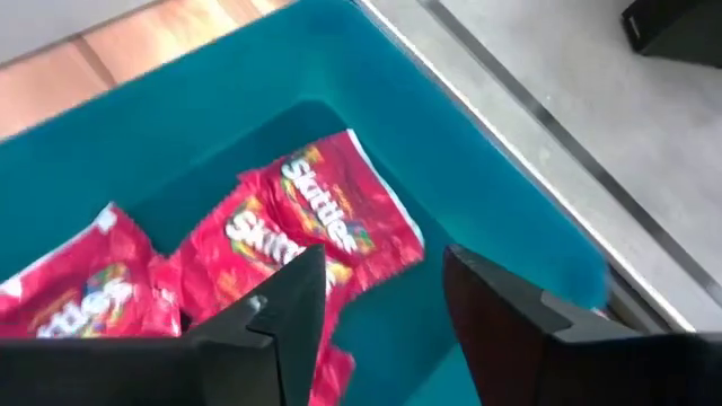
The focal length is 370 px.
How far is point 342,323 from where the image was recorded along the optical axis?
0.619 feet

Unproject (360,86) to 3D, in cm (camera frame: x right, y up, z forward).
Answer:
(0.0, 6.4, 20.4)

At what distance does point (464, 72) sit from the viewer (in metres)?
1.440

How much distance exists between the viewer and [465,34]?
152.3 cm

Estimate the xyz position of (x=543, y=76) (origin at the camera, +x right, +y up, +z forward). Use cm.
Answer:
(76.7, 52.4, 153.3)

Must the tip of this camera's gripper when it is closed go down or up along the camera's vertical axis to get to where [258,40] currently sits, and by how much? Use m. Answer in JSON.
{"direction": "up", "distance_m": 0.093}

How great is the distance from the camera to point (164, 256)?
17.9cm

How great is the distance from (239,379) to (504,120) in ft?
4.923

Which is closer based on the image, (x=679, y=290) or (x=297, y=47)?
(x=297, y=47)

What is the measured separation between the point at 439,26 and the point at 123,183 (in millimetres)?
1569

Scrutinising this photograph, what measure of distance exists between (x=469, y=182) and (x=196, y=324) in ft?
0.478

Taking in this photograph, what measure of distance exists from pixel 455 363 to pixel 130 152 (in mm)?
182

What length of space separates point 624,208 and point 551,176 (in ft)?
1.025

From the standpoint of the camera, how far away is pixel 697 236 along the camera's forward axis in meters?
1.402

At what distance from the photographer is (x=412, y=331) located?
0.637 feet

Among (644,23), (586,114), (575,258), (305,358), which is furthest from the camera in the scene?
(644,23)

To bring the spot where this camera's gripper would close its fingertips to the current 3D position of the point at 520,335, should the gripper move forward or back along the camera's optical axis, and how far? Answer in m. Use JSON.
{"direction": "back", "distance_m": 0.042}

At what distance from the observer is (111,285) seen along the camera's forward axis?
15.8 cm

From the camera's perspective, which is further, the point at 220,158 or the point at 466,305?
the point at 220,158

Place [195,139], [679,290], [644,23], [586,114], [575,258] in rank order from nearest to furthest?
[575,258]
[195,139]
[679,290]
[586,114]
[644,23]

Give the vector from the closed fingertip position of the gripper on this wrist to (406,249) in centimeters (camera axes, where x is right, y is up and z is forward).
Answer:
(1.5, -0.8, 9.1)

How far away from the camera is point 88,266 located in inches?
6.47

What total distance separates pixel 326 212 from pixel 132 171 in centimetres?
9.4

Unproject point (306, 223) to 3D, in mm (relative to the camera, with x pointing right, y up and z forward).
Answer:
(-27, -12, 186)

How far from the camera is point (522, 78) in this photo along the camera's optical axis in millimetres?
1501

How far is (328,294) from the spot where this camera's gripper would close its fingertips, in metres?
0.075

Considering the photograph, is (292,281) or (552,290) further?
(552,290)
